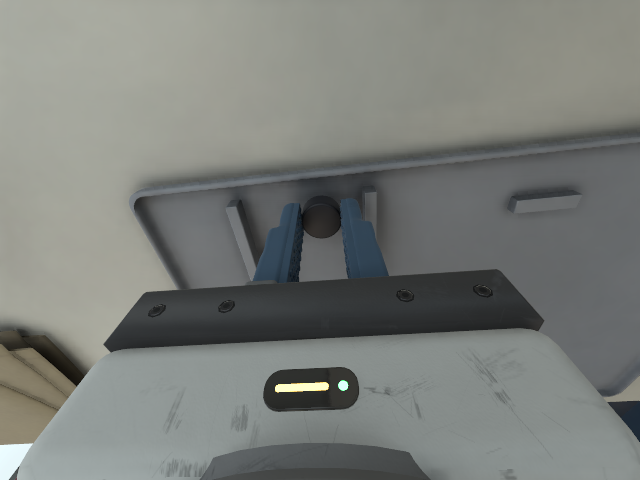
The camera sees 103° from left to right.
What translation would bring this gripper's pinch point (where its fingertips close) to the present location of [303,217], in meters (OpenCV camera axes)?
(-0.011, 0.003, -0.009)

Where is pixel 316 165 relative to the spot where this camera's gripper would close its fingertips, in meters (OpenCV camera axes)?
(-0.003, -0.032, 0.002)

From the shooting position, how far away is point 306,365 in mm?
55

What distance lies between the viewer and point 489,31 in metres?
0.13

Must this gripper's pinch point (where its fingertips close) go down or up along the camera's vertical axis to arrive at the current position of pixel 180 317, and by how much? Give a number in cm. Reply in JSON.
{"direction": "down", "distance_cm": 3.8}

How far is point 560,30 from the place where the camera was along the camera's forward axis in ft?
0.42

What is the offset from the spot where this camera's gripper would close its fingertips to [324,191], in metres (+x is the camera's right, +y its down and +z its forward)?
(0.002, -0.016, 0.008)

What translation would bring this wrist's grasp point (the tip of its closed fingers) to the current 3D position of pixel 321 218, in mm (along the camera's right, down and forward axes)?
(0, 3, -9)

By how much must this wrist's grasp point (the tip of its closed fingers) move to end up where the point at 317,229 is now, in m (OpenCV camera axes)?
(-0.002, 0.010, -0.004)

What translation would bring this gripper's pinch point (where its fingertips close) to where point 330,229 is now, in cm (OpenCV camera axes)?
(0.6, 1.0, -0.4)

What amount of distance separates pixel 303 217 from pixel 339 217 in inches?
0.86

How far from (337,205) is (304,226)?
2.4 centimetres

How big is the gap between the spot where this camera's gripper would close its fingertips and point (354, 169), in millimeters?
34

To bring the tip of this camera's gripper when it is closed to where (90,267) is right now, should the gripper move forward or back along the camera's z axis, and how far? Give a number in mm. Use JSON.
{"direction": "forward", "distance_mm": 52}

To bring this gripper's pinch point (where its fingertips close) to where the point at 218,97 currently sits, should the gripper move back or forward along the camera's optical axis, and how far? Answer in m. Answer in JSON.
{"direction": "back", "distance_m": 0.018}

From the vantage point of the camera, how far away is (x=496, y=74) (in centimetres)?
13.8

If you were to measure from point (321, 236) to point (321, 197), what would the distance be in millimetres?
24

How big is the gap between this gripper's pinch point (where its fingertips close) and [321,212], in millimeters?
11

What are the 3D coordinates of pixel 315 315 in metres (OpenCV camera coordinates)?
(-0.001, 0.020, 0.068)

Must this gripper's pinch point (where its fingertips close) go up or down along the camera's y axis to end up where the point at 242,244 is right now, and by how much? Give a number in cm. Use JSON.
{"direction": "down", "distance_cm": 1.9}
